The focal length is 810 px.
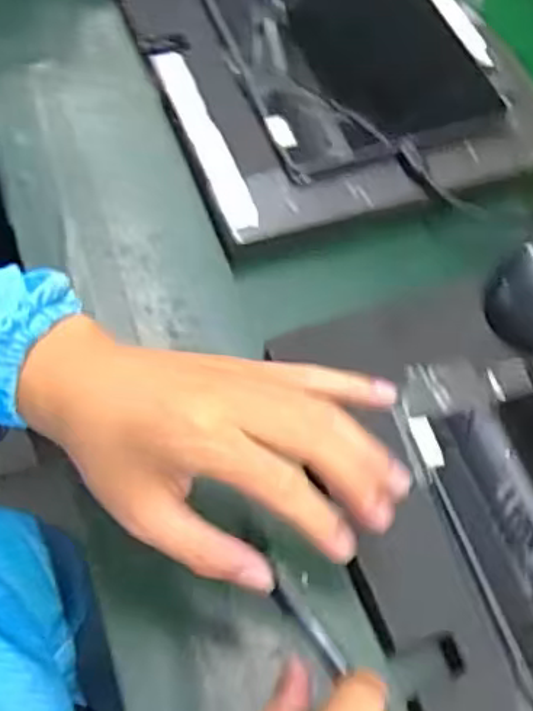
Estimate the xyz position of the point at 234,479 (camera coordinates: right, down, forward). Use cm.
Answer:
(-1.4, 5.1, 34.4)

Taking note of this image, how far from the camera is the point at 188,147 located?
561 millimetres

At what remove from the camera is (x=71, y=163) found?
1.853ft

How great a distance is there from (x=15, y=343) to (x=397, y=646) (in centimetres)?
24.3

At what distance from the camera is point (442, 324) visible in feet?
1.636

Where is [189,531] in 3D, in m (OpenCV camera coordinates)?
(-0.035, 0.077, 0.364)

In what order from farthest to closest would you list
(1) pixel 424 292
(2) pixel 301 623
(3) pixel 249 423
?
(1) pixel 424 292
(2) pixel 301 623
(3) pixel 249 423

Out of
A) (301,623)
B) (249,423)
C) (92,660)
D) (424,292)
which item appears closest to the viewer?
(249,423)

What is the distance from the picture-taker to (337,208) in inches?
21.01

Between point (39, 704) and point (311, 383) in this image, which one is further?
point (39, 704)

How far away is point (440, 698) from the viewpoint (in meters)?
0.415

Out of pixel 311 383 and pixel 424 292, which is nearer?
pixel 311 383

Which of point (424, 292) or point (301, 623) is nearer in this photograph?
point (301, 623)

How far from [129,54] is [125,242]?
0.169m

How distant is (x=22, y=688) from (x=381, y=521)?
0.234 meters

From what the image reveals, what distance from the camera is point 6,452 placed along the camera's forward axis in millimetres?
1017

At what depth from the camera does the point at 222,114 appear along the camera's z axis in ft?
1.878

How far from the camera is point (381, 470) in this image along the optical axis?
1.227ft

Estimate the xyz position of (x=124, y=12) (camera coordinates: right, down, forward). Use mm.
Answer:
(-112, -270, 613)

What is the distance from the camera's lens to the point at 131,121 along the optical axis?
58.3 cm

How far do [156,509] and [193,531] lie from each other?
1.9 cm

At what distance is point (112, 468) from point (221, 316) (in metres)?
0.173

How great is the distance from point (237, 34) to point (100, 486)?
36.2 cm
